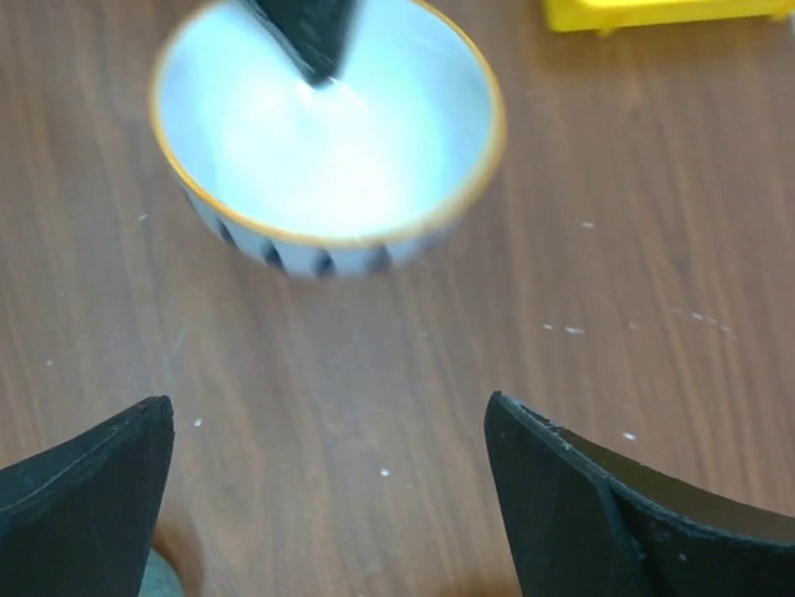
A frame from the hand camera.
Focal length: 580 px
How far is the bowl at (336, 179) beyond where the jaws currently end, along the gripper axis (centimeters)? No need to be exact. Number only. 11
